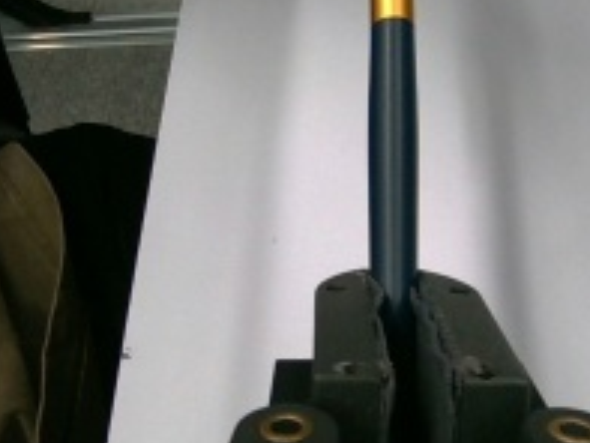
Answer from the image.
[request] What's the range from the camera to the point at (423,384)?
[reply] 8.0 centimeters
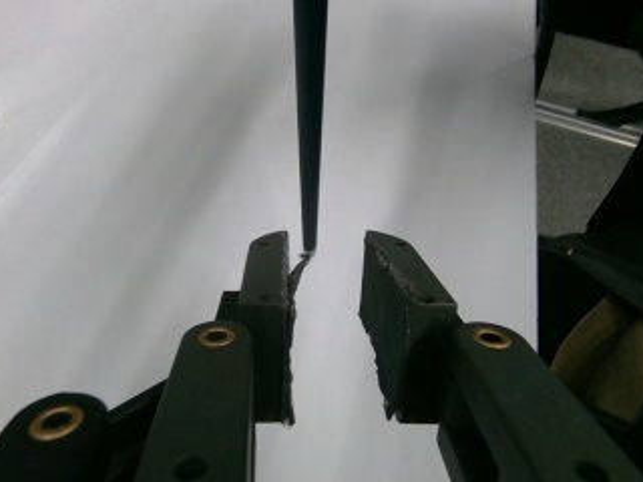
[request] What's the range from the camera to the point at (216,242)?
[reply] 21.4 centimeters
